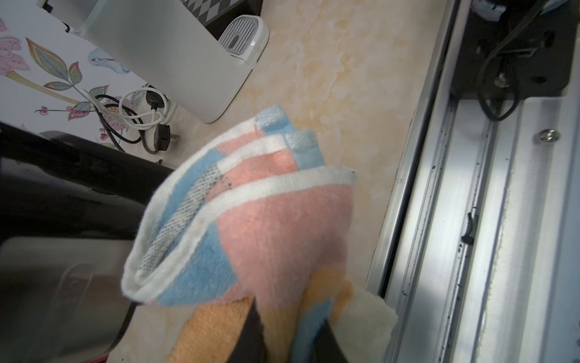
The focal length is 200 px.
depth of the metal rail at column 471, row 219: 0.16 m
distance from camera to the white machine at column 175, row 56: 0.29 m
depth at pixel column 83, row 70: 0.52 m
front-most of pixel column 139, row 132, pixel column 386, row 231: pixel column 386, row 231
camera range to pixel column 487, row 157: 0.17 m
